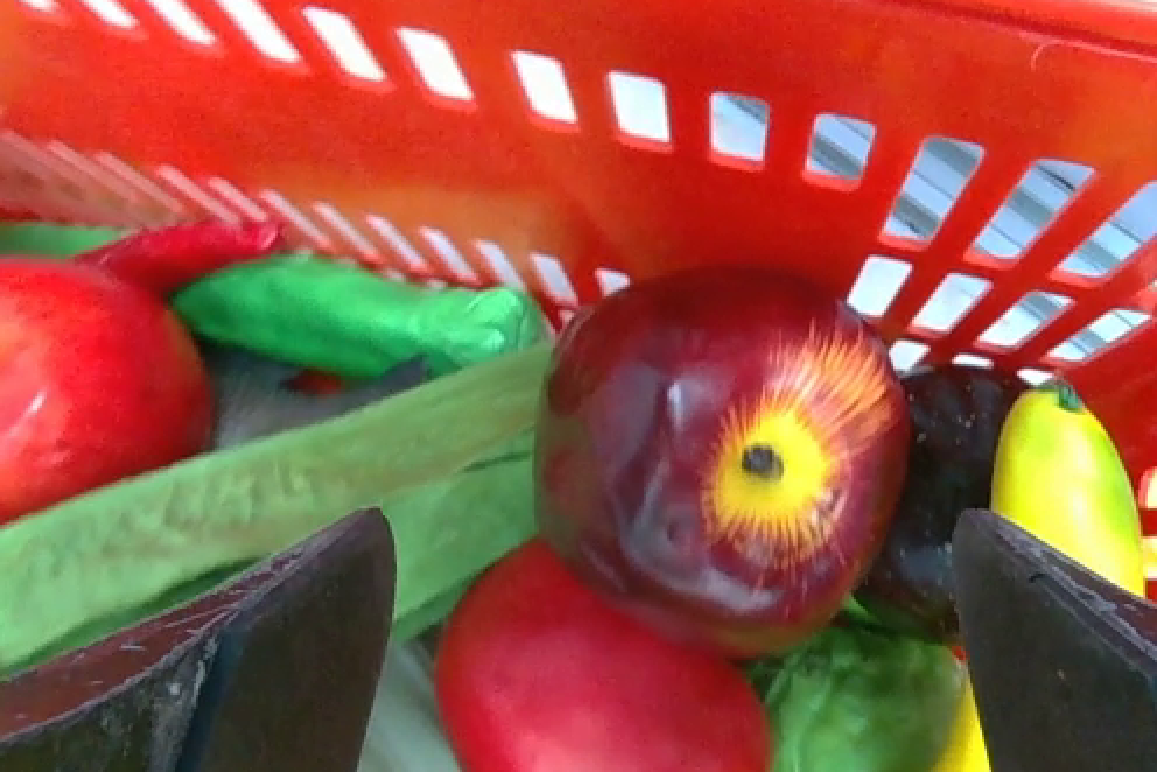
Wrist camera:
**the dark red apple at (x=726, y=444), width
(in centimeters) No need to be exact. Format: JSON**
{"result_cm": 7}

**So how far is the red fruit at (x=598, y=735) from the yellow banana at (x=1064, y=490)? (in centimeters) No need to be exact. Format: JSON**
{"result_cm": 11}

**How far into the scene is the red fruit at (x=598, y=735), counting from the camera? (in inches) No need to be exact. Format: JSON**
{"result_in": 8}

